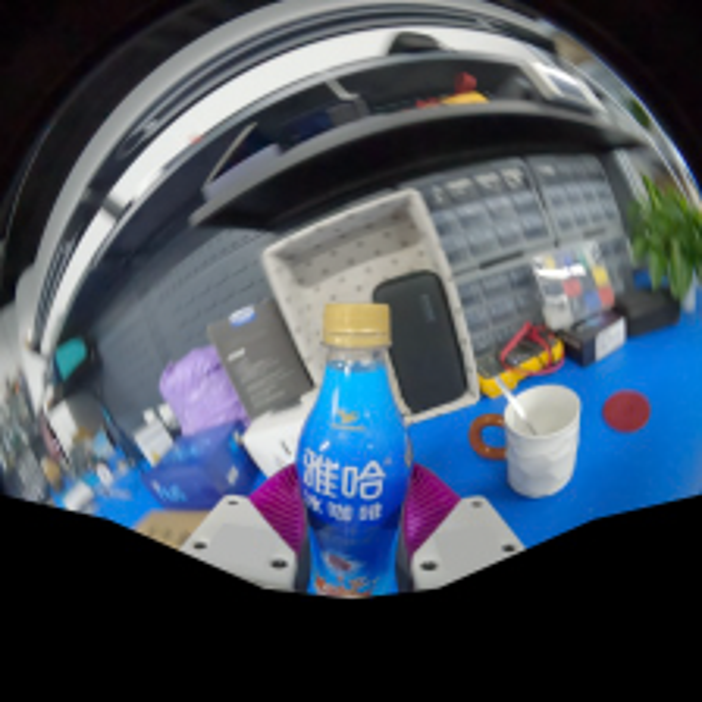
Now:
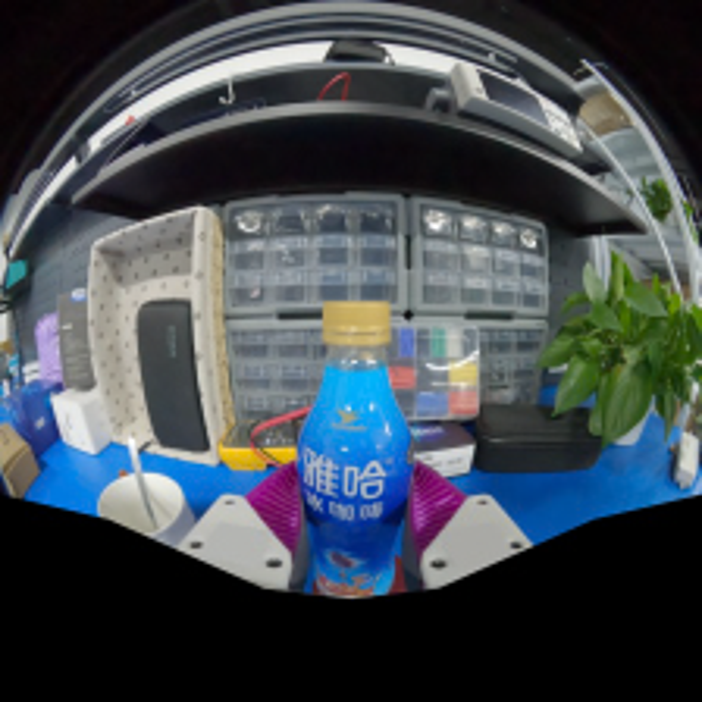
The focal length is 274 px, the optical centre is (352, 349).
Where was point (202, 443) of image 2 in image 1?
[461, 388]
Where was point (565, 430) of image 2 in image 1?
[660, 299]
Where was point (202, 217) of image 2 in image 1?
[418, 198]
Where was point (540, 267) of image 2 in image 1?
[606, 189]
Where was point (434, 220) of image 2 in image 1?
[546, 172]
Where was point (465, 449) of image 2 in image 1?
[618, 326]
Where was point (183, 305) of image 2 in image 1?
[425, 274]
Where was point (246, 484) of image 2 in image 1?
hidden
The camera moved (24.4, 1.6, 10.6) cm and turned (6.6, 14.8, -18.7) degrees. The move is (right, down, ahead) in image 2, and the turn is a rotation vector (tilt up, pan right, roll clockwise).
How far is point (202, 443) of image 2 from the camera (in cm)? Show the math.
Match in image 1: (461, 388)
Lens distortion: too large to triangulate
Depth ~ 32.8 cm
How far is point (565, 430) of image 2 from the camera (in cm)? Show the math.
Match in image 1: (660, 299)
Lens distortion: too large to triangulate
Depth ~ 26.3 cm
